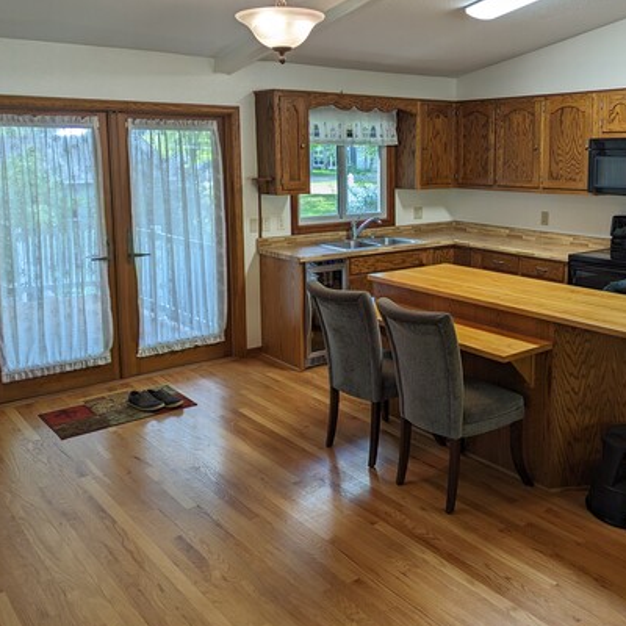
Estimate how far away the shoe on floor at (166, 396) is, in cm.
452.0
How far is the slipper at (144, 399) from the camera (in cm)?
441.4
